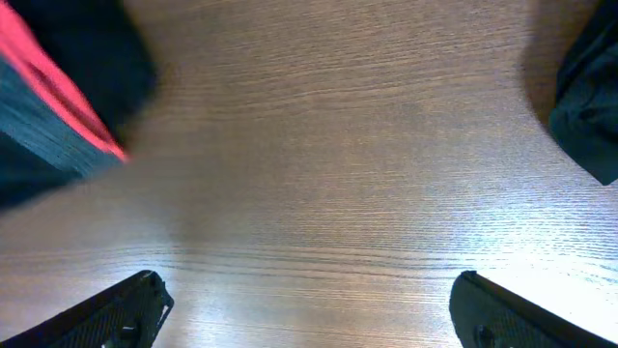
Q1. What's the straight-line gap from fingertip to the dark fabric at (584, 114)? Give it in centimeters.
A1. 25.6 centimetres

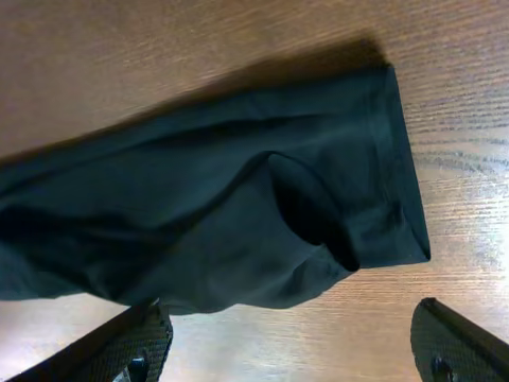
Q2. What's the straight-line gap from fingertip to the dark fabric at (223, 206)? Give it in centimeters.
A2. 14.2 centimetres

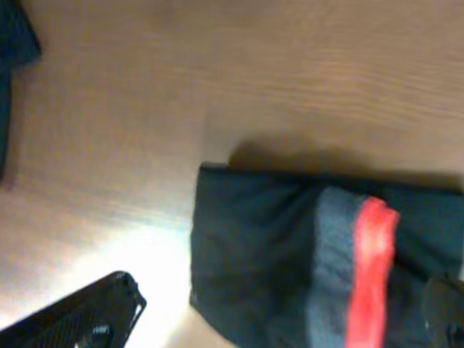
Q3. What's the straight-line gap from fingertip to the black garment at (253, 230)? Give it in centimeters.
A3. 18.2 centimetres

